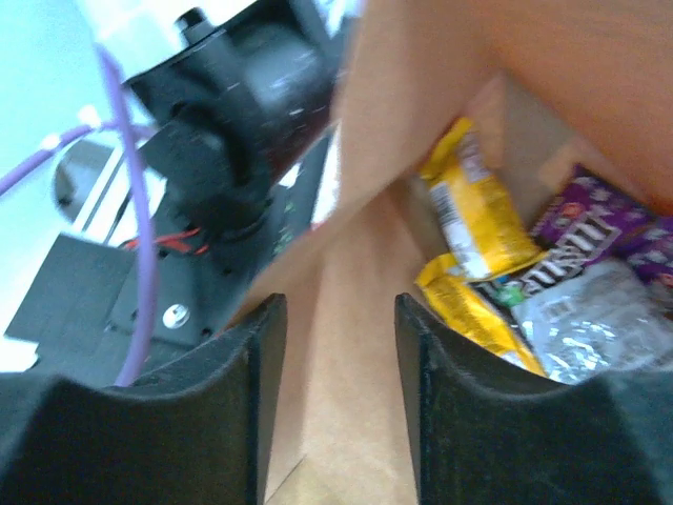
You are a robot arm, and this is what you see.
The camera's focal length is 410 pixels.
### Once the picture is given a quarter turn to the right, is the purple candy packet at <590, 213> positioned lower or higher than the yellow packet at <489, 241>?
Lower.

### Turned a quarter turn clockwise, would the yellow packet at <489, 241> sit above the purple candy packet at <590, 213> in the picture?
Yes.

